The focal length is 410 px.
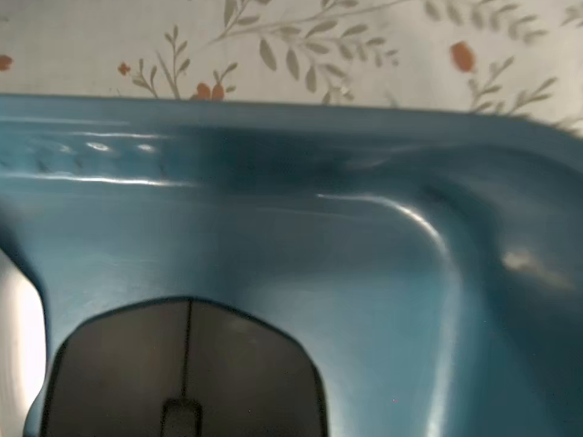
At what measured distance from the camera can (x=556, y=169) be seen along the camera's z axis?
0.10m

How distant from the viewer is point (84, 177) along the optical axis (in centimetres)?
13.7

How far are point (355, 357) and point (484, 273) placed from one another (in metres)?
0.05

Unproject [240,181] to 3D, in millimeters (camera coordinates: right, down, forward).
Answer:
(-19, -12, 142)

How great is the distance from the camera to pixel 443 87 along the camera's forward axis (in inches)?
6.13

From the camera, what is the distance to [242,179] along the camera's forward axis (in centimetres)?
14.1

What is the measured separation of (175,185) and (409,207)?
8.0cm

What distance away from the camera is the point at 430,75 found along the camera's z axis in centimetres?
15.5

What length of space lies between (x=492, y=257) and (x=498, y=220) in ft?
0.05

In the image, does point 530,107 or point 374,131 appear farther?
point 530,107

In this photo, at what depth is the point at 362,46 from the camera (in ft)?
0.49

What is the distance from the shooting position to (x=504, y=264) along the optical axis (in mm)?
141

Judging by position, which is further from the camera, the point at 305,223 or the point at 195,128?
the point at 305,223

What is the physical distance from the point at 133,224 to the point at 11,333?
5.8 centimetres

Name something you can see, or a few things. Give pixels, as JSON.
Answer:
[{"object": "black mouse", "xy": [184, 417]}]

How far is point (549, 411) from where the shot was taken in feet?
0.42

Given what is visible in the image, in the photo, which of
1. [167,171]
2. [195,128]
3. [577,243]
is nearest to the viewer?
[195,128]

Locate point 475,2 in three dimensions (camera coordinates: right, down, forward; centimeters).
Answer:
(5.5, -6.4, 15.4)
